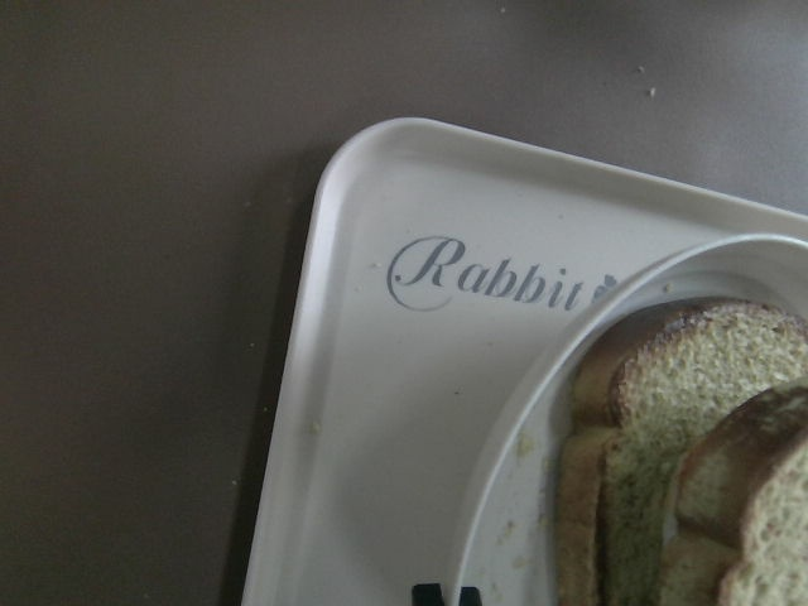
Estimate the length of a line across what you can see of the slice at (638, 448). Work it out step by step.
True size ~ 9.3 cm
Endpoints: (558, 568), (739, 300)
Apparent size = sqrt((739 - 558)**2 + (568 - 300)**2) = 323 px
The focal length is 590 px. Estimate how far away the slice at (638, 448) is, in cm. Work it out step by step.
Depth = focal length * true size / apparent size = 590 * 9.3 / 323 = 17.0 cm
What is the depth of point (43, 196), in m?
0.183
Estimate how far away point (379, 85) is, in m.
0.210
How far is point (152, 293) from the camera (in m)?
0.188
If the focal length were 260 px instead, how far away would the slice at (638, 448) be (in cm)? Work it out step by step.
Depth = focal length * true size / apparent size = 260 * 9.3 / 323 = 7.5 cm
